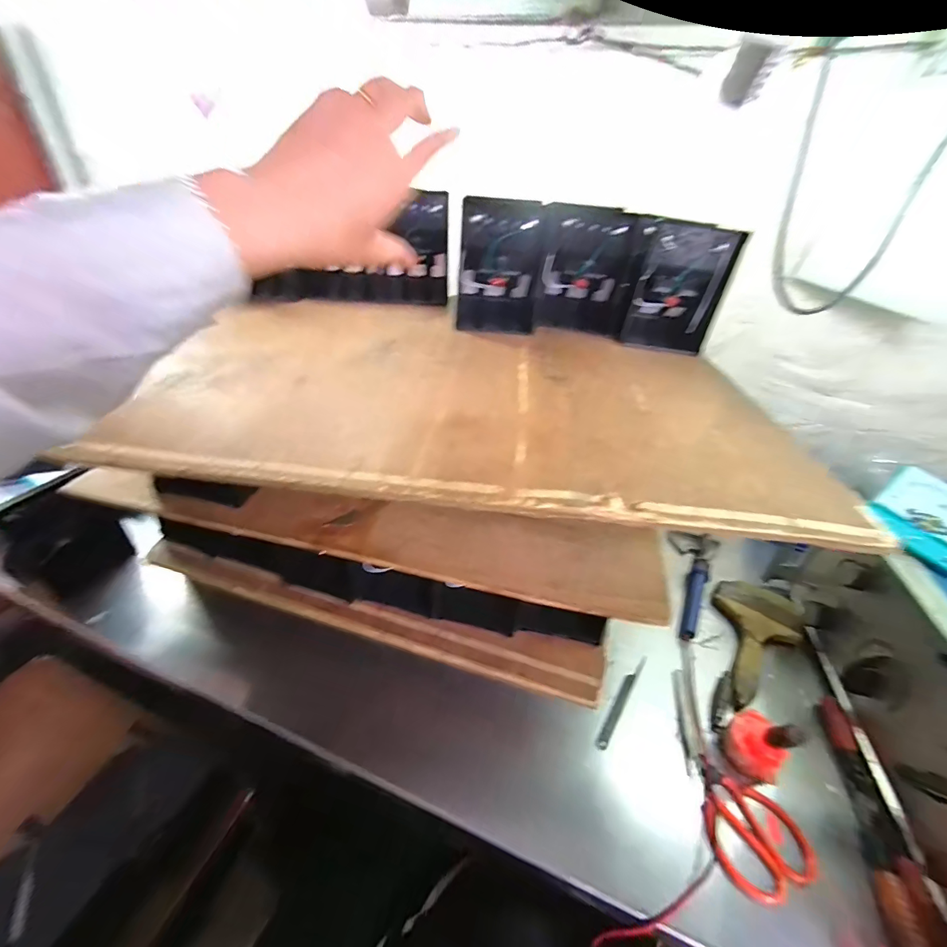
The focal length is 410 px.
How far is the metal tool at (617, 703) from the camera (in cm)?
44.7
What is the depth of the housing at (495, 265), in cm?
50.3
